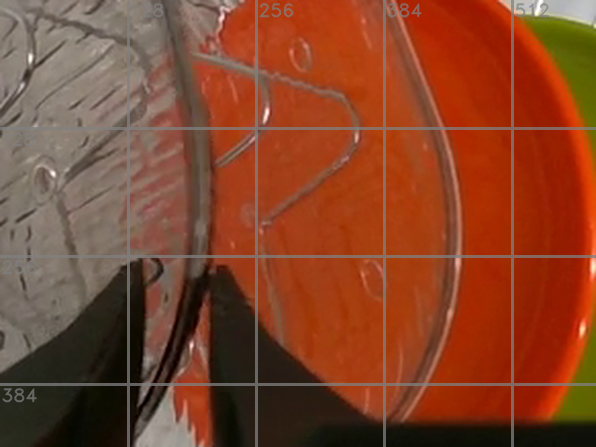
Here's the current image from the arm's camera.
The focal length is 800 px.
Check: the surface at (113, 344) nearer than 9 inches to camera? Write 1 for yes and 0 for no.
1
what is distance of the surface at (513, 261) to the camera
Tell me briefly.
It's 7.2 inches away.
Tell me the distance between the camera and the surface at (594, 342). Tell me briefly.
About 9.1 inches.
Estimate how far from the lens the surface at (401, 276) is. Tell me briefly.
7.0 inches, roughly.
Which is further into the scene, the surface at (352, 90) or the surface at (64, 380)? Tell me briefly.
The surface at (352, 90) is deeper.
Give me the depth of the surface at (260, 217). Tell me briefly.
Maybe 8.5 inches.
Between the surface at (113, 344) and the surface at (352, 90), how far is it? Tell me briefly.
approx 4.4 inches
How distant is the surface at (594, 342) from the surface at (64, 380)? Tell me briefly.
My estimate is 7.1 inches.
